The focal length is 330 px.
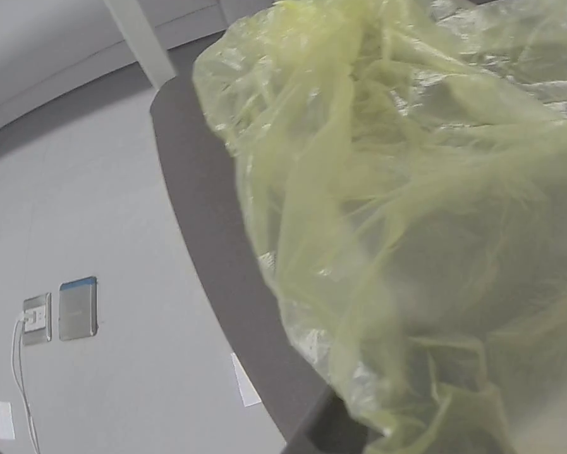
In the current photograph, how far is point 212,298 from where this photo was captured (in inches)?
7.96

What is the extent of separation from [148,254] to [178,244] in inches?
2.98

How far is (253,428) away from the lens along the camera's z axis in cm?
57.5

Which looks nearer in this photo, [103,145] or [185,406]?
[185,406]

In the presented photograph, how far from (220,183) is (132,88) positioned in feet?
3.305

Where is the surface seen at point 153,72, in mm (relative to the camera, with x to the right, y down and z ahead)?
(-133, -140, 298)

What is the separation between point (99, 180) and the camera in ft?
2.935

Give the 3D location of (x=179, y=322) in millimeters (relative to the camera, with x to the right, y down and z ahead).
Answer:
(-212, 193, 684)

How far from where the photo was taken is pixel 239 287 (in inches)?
7.71

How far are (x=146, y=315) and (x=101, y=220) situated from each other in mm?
287

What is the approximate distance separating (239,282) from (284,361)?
0.051m

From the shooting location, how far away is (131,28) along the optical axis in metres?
0.259

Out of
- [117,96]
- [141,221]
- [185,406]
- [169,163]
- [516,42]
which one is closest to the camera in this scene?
[516,42]

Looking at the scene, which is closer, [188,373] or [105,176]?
[188,373]

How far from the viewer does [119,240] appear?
799mm

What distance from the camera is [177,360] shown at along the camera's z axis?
2.159ft

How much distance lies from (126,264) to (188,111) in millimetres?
604

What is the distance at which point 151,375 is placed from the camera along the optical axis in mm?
660

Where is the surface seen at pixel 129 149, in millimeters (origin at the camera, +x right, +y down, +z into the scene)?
(-437, -195, 905)

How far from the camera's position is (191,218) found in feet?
0.735

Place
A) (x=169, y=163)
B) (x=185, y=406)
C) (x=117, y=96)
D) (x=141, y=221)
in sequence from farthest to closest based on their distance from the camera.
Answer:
(x=117, y=96), (x=141, y=221), (x=185, y=406), (x=169, y=163)

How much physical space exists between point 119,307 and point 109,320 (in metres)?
0.039

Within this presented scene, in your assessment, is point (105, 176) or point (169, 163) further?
point (105, 176)
